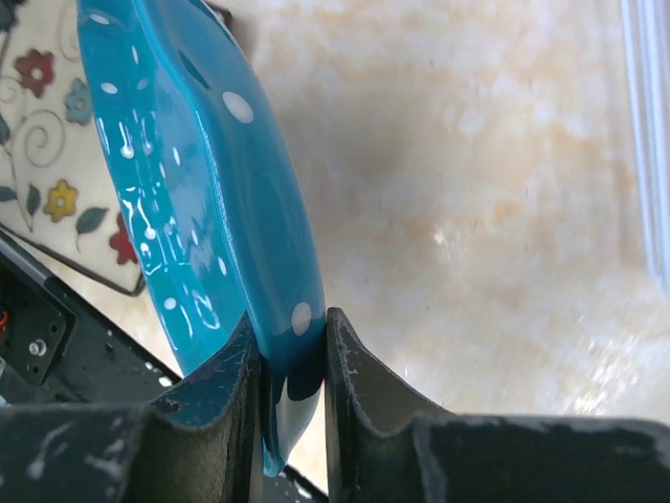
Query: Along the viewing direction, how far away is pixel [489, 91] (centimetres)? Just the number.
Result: 26.6
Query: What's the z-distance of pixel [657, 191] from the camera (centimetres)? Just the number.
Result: 23.9
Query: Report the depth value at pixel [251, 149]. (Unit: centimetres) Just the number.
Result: 10.0
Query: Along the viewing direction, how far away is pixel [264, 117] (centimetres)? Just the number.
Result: 10.7
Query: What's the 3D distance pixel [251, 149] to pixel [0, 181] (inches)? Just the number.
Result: 15.1
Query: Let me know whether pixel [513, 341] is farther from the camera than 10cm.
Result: yes
